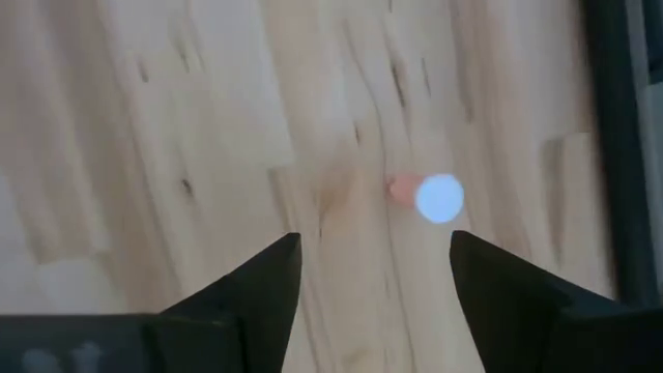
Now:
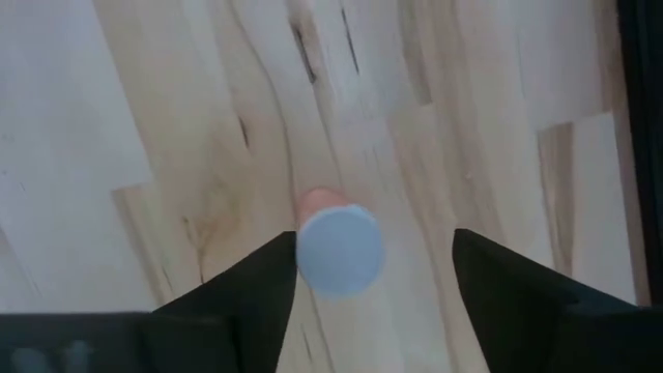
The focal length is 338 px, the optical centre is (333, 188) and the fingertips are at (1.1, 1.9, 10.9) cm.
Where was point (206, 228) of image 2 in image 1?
[326, 199]
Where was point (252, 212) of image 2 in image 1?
[356, 190]
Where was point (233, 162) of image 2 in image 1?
[348, 155]
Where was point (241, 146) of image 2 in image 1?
[354, 146]
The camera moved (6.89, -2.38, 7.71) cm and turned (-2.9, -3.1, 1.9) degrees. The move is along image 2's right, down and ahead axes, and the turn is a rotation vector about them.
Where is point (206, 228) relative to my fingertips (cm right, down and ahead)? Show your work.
Match in image 1: (326, 199)
Lens distortion: small
Corrected for the turn = (326, 199) rotated by (2.9, 3.1, -1.9) degrees = (344, 182)
Parallax in x = 344 - 206 = 138 px
Pixels from centre = 344 - 333 = 11 px
Depth = (focal length × move right - pixels from centre × move ahead) / parallax = (338 × 6.89 - 11 × 7.71) / 138 = (2328.82 - 84.81) / 138 = 2244.01 / 138 = 16.3 cm
Right of the camera = (x - centre x) × depth / focal length = (206 - 333) × 16.3 / 338 = -6.1 cm
Down from the camera = (y - centre y) × depth / focal length = (228 - 188) × 16.3 / 338 = 1.9 cm
Offset = (right, down, depth) - fingertips = (-6.1, 1.9, 16.3) - (1.1, 1.9, 10.9) = (-7.2, 0.0, 5.4) cm
Between the fingers? no
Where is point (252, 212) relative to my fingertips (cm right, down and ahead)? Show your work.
Match in image 1: (356, 190)
Lens distortion: small
Corrected for the turn = (356, 190) rotated by (2.9, 3.1, -1.9) degrees = (374, 172)
Parallax in x = 374 - 252 = 122 px
Pixels from centre = 374 - 333 = 41 px
Depth = (focal length × move right - pixels from centre × move ahead) / parallax = (338 × 6.89 - 41 × 7.71) / 122 = (2328.82 - 316.11) / 122 = 2012.71 / 122 = 16.5 cm
Right of the camera = (x - centre x) × depth / focal length = (252 - 333) × 16.5 / 338 = -4.0 cm
Down from the camera = (y - centre y) × depth / focal length = (212 - 188) × 16.5 / 338 = 1.2 cm
Offset = (right, down, depth) - fingertips = (-4.0, 1.2, 16.5) - (1.1, 1.9, 10.9) = (-5.1, -0.7, 5.6) cm
Between the fingers? no
